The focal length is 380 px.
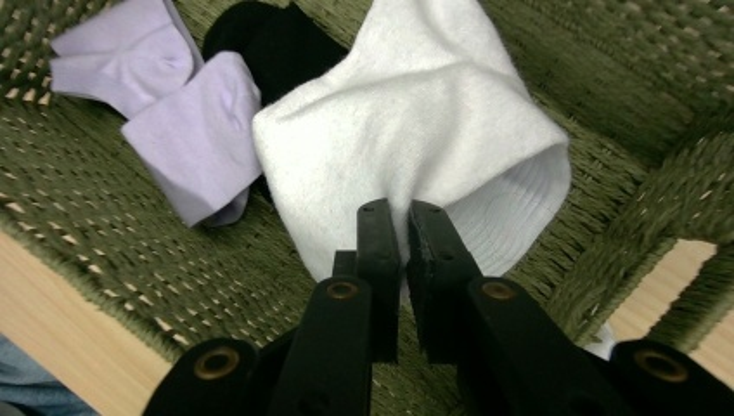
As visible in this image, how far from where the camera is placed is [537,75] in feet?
0.787

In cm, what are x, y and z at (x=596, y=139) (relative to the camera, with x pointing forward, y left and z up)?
(23.7, -14.5, 4.3)

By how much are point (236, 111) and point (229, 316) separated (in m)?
0.119

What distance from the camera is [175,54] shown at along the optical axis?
0.249 metres

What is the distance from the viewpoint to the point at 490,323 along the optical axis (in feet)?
0.202

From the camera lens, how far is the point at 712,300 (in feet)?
0.436

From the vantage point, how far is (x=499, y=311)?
0.064 m

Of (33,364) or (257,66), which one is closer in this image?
(257,66)

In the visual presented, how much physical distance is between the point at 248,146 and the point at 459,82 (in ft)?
0.449

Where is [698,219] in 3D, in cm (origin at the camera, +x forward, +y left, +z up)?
(16.5, -14.6, -0.5)

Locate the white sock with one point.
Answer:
[416, 130]

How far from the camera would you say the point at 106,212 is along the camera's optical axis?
0.707 feet

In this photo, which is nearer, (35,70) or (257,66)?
(257,66)

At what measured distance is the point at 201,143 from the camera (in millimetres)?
240

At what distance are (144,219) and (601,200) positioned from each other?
288mm

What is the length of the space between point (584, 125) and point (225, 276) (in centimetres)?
24.4

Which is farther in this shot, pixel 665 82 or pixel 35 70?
pixel 35 70

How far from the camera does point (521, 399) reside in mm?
50
